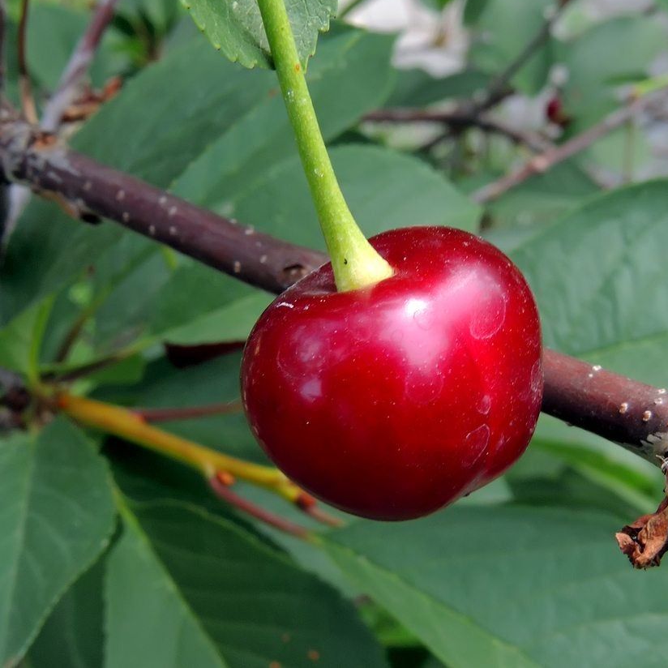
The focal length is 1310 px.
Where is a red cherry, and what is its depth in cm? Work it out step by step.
Location: (398, 375)
Edge pixels: (265, 450), (533, 301)
Apparent size = √((533 − 265)² + (450 − 301)²) = 307 px
True size ≈ 2.0 cm
Distance from the camera = focal length × true size / apparent size = 1310 × 2.0 / 307 = 8.5 cm
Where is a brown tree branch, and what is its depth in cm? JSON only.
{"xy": [96, 26], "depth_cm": 14.5}
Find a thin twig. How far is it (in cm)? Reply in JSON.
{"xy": [23, 20], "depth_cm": 12.3}
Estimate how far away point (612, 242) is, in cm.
13.0
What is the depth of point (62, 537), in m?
0.115
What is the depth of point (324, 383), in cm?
8.2
